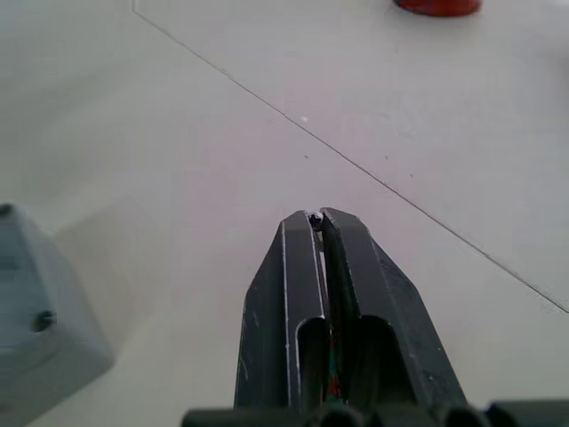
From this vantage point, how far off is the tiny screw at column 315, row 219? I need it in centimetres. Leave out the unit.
8.8
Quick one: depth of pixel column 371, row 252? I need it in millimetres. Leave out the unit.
71
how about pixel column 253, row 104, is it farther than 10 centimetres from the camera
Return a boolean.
true
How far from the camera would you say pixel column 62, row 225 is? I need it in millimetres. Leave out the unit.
219
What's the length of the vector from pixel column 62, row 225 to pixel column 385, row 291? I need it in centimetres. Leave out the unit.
22.2
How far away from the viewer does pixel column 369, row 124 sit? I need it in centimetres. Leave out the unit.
27.6
